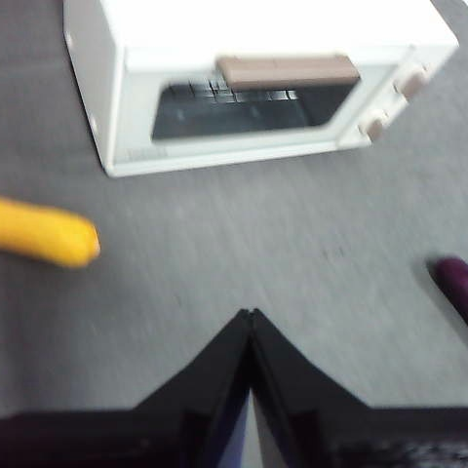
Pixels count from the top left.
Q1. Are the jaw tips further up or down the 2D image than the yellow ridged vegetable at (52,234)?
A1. down

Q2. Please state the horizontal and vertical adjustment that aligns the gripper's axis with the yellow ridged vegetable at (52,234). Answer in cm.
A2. 18.1 to the left, 7.1 down

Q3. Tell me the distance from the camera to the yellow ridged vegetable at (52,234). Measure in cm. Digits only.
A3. 40.6

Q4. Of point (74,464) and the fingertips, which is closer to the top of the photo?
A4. the fingertips

